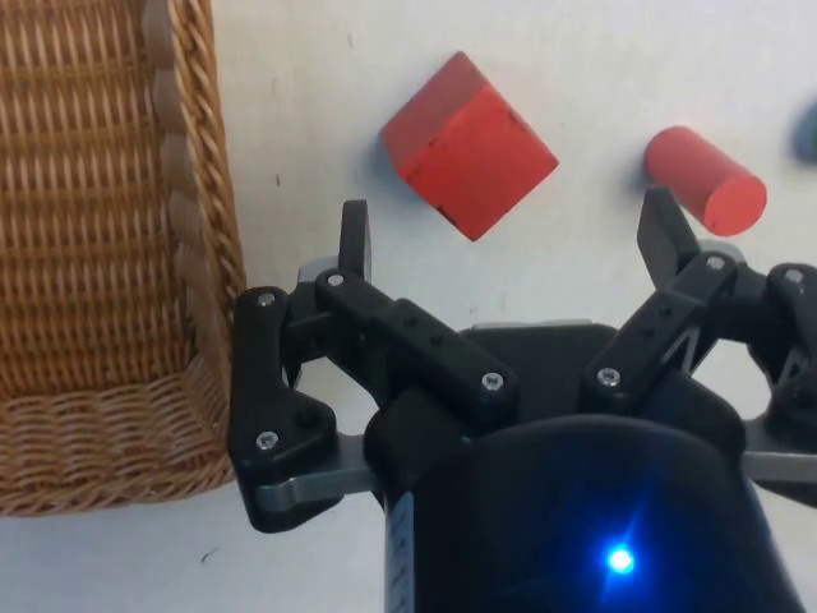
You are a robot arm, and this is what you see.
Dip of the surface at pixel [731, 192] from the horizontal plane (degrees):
5
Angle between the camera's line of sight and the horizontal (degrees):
57
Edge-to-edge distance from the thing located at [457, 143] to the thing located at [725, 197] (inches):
2.5
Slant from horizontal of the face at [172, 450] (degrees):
71
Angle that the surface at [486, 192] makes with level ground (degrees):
1
